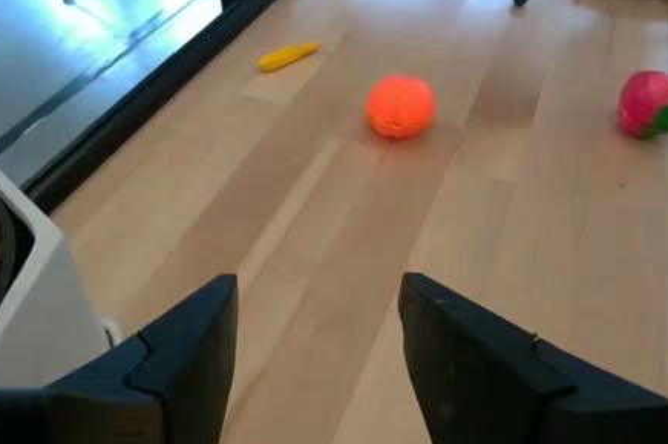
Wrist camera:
Query: Quick check: width of the dimpled orange ball at [399, 106]? A rough figure will do.
Result: 0.05 meters
Query: What's the depth to the dimpled orange ball at [399, 106]? A rough figure will do.
Result: 0.37 meters
